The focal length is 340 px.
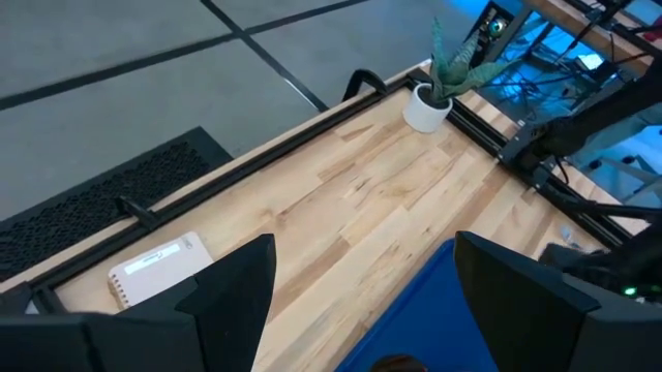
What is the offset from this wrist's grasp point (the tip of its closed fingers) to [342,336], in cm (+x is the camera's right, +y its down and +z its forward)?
(0.3, 20.6, 40.1)

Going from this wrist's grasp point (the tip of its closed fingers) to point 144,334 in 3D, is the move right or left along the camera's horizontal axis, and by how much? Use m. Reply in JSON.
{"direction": "left", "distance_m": 0.036}

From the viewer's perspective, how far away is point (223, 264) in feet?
0.27

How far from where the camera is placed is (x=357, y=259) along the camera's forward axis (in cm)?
59.0

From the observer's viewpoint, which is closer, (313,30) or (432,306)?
(432,306)

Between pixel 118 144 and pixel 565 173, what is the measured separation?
70.19 inches

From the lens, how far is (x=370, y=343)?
0.50 metres

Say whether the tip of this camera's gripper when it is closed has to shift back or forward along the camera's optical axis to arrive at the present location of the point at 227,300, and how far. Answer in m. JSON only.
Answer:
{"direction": "back", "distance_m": 0.040}

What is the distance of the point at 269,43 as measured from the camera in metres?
2.32

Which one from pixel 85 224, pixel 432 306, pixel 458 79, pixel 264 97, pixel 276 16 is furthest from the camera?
pixel 276 16

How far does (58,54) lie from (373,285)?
2174mm

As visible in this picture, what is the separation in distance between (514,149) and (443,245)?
38.0 cm

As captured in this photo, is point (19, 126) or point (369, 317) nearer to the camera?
point (369, 317)

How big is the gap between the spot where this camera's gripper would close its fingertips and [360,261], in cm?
49.3

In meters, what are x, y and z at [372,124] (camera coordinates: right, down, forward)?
(0.092, -0.154, 0.800)

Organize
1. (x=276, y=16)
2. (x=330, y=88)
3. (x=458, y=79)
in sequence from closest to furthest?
(x=458, y=79) < (x=330, y=88) < (x=276, y=16)

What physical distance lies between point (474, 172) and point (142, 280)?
713 mm

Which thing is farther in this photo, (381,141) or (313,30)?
(313,30)

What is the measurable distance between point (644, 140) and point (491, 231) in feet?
9.69

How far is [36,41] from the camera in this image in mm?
1799

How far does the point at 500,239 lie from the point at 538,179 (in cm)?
22.4

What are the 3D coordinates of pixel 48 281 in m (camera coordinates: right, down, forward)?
(-0.377, 0.122, 0.437)

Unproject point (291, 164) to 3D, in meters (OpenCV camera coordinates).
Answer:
(-0.086, -0.048, 0.669)

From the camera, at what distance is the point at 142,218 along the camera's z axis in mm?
502

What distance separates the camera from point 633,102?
561mm

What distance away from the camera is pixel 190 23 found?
2224mm

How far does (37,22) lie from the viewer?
1.88 meters
